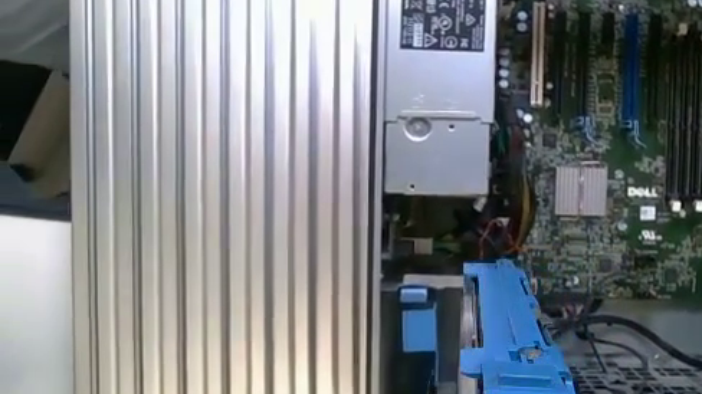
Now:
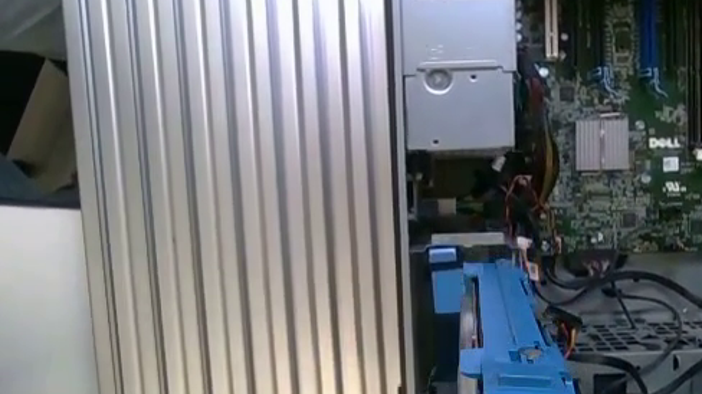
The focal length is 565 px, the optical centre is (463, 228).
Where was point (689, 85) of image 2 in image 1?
[669, 138]
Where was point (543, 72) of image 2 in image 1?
[527, 118]
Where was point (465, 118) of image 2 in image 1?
[441, 165]
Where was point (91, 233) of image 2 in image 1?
[79, 249]
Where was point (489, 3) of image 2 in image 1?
[470, 58]
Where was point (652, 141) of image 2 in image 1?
[630, 190]
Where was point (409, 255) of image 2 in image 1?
[380, 293]
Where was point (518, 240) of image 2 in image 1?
hidden
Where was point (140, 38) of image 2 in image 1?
[141, 63]
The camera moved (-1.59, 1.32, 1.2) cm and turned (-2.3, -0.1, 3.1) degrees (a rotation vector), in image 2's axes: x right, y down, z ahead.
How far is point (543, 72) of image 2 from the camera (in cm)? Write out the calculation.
Same point in image 1: (527, 118)
Lens distortion: small
Without the rotation = (527, 118) rotated by (2.3, 0.1, -3.1) degrees = (522, 91)
Shift in x = 522 - 543 = -21 px
Pixels from centre = 522 - 463 = 59 px
Depth = (focal length * move right - pixels from centre * move ahead) / shift = (565 * (-1.59) - 59 * 1.2) / (-21) = (-898.35 - 70.8) / (-21) = -969.15 / (-21) = 46.1 cm
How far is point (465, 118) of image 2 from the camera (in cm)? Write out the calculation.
Same point in image 1: (441, 165)
Lens distortion: small
Without the rotation = (441, 165) rotated by (2.3, 0.1, -3.1) degrees = (438, 143)
Shift in x = 438 - 465 = -27 px
Pixels from centre = 438 - 463 = -25 px
Depth = (focal length * move right - pixels from centre * move ahead) / shift = (565 * (-1.59) - (-25) * 1.2) / (-27) = (-898.35 - (-30)) / (-27) = -868.35 / (-27) = 32.2 cm
